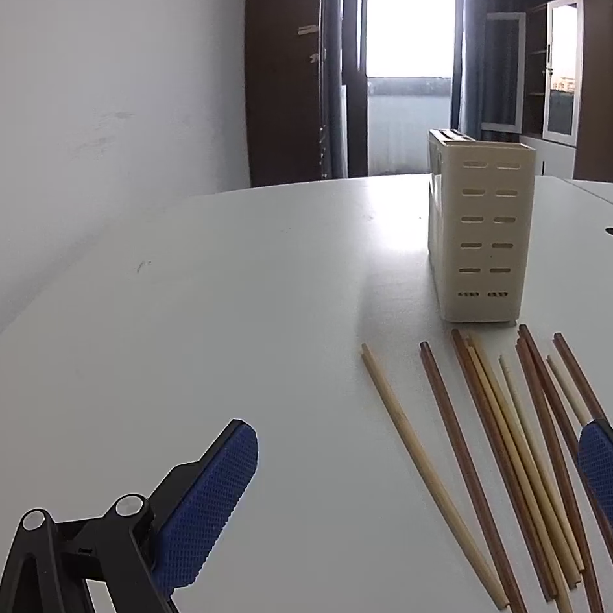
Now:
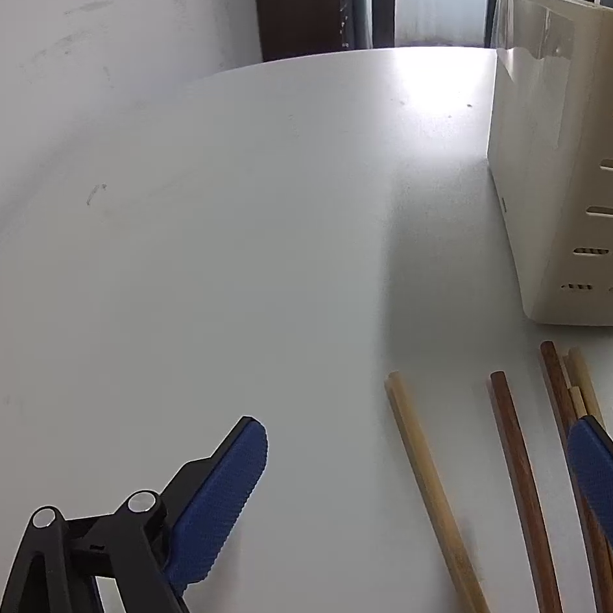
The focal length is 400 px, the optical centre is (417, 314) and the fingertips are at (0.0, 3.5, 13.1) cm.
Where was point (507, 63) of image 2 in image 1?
[429, 181]
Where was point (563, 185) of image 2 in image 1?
[447, 235]
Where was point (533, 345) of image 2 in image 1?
[447, 332]
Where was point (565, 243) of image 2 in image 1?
[452, 267]
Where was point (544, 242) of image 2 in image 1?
[444, 270]
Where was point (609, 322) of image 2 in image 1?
[497, 318]
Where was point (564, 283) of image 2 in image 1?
[460, 292]
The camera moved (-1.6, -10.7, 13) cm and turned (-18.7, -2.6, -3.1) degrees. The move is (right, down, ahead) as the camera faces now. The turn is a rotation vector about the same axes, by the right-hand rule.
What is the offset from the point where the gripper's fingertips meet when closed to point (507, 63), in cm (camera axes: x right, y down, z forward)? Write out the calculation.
Match in image 1: (429, 181)
Lens distortion: too large to triangulate
Depth ≈ 22.3 cm
Right of the camera ≈ 6.0 cm
Down from the camera ≈ -16.7 cm
Offset = (right, down, depth) - fingertips = (6.0, -16.7, 22.3) - (0.0, 3.5, 13.1) = (6.0, -20.2, 9.2) cm
Between the fingers? no
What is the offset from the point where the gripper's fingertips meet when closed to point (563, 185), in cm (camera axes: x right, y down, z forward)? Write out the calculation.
Match in image 1: (447, 235)
Lens distortion: too large to triangulate
Depth ≈ 14.9 cm
Right of the camera ≈ 5.9 cm
Down from the camera ≈ -5.3 cm
Offset = (right, down, depth) - fingertips = (5.9, -5.3, 14.9) - (0.0, 3.5, 13.1) = (5.9, -8.8, 1.8) cm
Between the fingers? no
